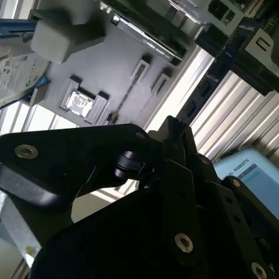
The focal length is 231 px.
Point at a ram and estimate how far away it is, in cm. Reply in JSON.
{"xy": [216, 70], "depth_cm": 13.4}
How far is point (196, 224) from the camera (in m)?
0.071
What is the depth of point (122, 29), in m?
0.252
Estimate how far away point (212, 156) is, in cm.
42.2
